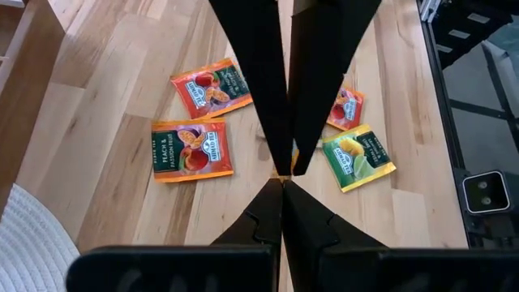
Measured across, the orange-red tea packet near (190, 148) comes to 7.3 cm.
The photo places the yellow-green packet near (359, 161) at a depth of 30.4 cm.
